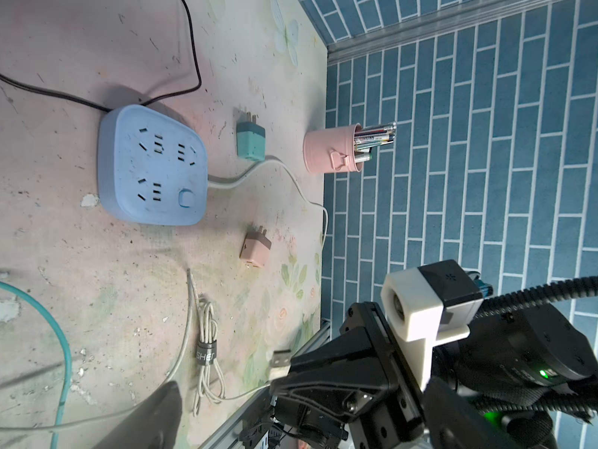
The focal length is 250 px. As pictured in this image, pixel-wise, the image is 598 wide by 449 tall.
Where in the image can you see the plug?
(281, 360)

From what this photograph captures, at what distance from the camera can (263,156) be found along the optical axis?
39.6cm

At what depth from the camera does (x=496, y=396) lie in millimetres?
174

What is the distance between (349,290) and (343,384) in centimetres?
58.8

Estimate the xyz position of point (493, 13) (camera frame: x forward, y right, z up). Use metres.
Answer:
(0.558, 0.413, 0.416)

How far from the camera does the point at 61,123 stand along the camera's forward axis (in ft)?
0.67

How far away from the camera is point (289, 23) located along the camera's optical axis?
499mm

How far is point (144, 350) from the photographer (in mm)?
262

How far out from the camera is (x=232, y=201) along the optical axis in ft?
1.23

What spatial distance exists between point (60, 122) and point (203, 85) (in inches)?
6.40

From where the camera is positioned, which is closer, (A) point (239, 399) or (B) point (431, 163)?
(A) point (239, 399)

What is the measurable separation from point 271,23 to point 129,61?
0.29 meters

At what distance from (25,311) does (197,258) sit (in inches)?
6.13

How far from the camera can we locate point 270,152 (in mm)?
458

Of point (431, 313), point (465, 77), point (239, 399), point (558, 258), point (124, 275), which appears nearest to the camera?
point (431, 313)

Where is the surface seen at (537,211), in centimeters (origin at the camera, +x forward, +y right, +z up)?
(53.2, 50.9, 2.5)

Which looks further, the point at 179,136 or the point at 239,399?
the point at 239,399

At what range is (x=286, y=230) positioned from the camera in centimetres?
51.6
